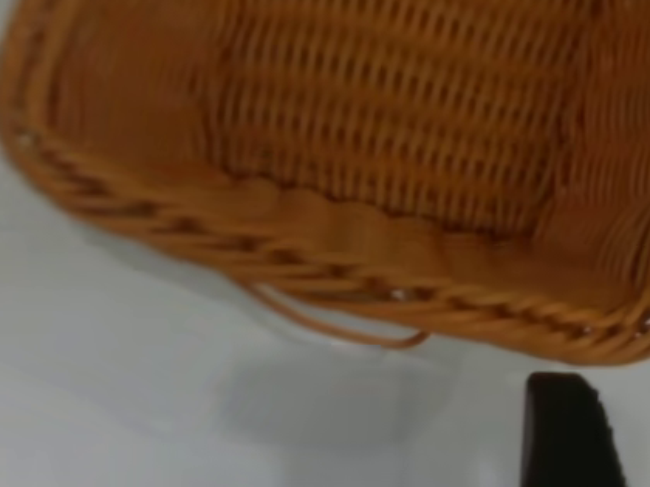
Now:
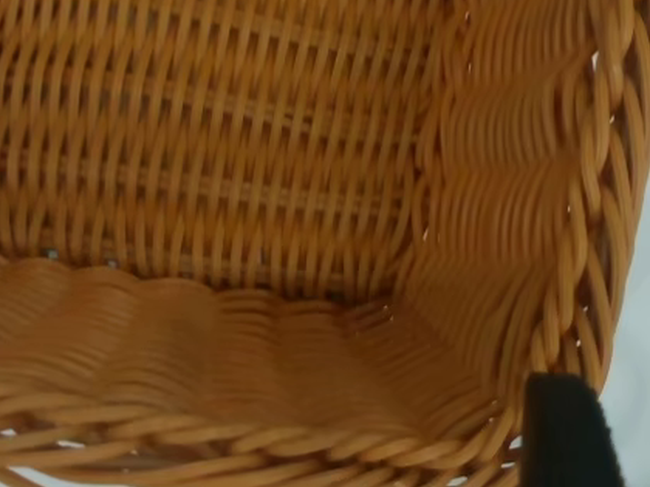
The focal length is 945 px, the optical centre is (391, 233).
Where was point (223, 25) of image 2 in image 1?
[417, 9]
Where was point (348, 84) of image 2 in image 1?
[511, 64]
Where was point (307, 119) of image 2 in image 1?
[476, 89]
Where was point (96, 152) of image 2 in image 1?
[309, 100]
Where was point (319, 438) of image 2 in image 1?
[497, 295]
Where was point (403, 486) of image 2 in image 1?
[562, 336]
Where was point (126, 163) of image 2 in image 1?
[331, 110]
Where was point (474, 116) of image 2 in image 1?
[617, 91]
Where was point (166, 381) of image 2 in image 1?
[376, 254]
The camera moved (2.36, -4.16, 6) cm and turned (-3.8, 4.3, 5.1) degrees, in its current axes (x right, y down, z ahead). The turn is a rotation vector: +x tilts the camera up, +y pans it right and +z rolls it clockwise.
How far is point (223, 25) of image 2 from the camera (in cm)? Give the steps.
Match in image 1: (417, 9)
Lens distortion: small
Without the rotation = (417, 9) rotated by (3.8, -4.3, -5.1) degrees = (323, -57)
Parallax in x = 323 - 223 = 100 px
Pixels from centre = 323 - 391 = -68 px
Depth = (focal length * move right - pixels from centre * move ahead) / parallax = (945 * 2.36 - (-68) * 6) / 100 = (2230.2 - (-408)) / 100 = 2638.2 / 100 = 26.4 cm
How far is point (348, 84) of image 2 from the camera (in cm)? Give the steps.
Match in image 1: (511, 64)
Lens distortion: small
Without the rotation = (511, 64) rotated by (3.8, -4.3, -5.1) degrees = (422, -7)
Parallax in y = -7 - 84 = -91 px
Pixels from centre = -7 - 233 = -240 px
Depth = (focal length * move down - pixels from centre * move ahead) / parallax = (945 * (-4.16) - (-240) * 6) / (-91) = (-3931.2 - (-1440)) / (-91) = -2491.2 / (-91) = 27.4 cm
